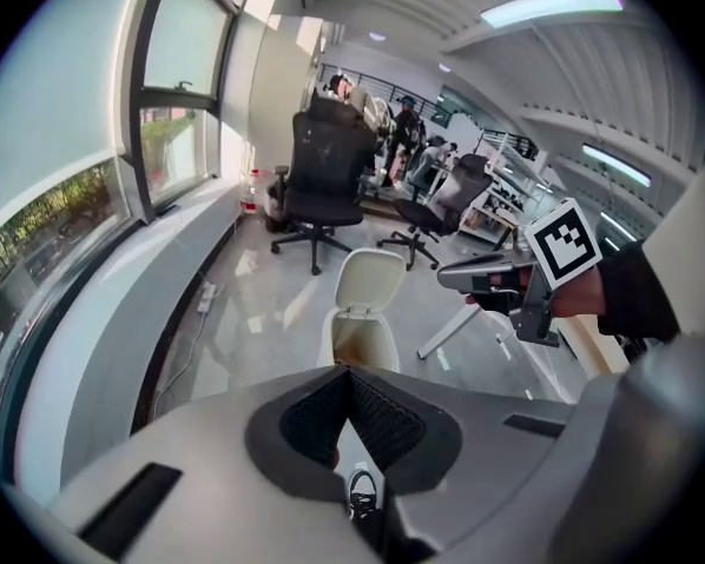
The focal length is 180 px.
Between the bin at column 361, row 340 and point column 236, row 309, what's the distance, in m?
About 0.687m, straight-line.
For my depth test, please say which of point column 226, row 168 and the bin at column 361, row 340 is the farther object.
It's point column 226, row 168.
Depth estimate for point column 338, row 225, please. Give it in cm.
Estimated at 105.9cm.
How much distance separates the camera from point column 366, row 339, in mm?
669mm.
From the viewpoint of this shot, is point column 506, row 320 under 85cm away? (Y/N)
N.
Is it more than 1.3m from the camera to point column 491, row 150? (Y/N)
Y.
